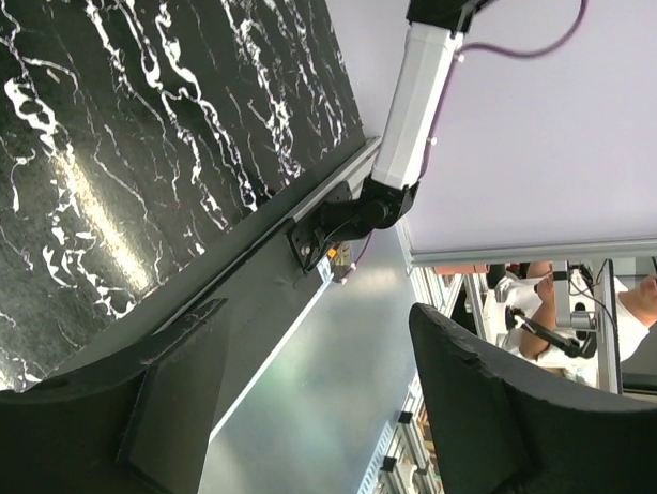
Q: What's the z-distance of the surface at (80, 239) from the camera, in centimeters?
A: 34.5 centimeters
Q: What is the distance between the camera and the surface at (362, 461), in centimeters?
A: 71.7 centimeters
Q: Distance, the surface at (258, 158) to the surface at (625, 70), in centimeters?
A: 59.6 centimeters
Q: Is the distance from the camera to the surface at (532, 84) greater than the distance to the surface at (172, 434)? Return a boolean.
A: True
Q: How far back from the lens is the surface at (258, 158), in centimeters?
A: 54.9 centimeters
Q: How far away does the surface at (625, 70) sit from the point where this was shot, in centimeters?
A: 66.0 centimeters
